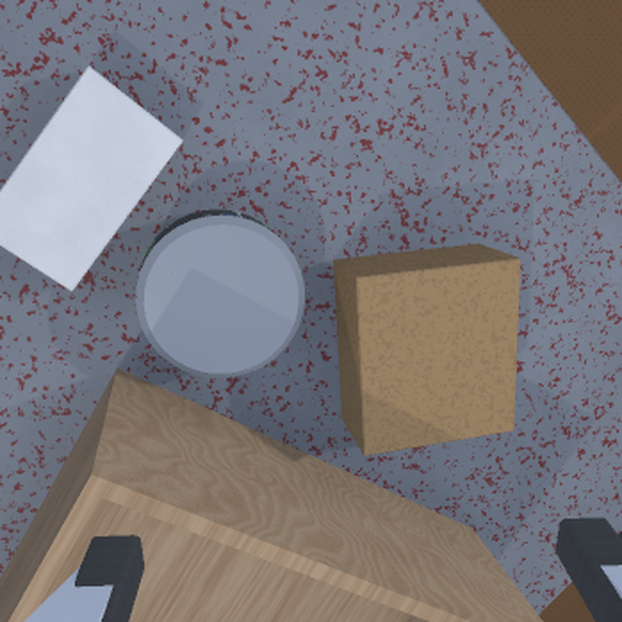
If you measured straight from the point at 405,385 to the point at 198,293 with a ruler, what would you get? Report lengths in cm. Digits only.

11.9

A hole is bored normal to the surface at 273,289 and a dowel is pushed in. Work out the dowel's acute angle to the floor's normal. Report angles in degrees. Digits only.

0

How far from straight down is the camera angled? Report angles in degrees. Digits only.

20

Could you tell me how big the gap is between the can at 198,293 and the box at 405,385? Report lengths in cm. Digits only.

2.3

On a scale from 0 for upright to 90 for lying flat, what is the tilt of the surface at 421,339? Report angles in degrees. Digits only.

90

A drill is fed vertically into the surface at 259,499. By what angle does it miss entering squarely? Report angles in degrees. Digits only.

90

